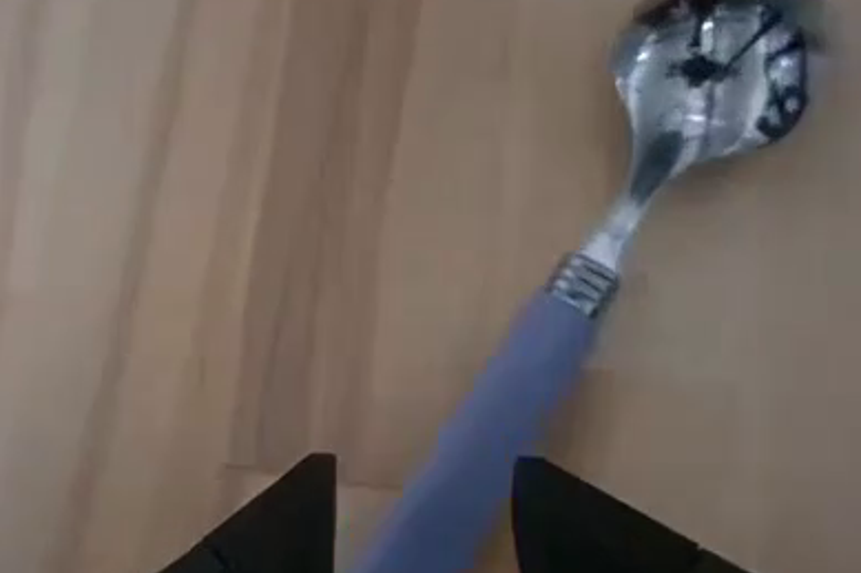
> In the tool frame, what's the up-or-down component of the offset to the lavender-handled spoon at pixel (545, 386) from the tool axis?
Just 0.9 centimetres up.
> what's the forward distance to the lavender-handled spoon at pixel (545, 386) from the fingertips along the gripper's pointing direction
Around 2.2 centimetres forward.
> Am I to the right of the lavender-handled spoon at pixel (545, 386), meaning I should slide left?
no
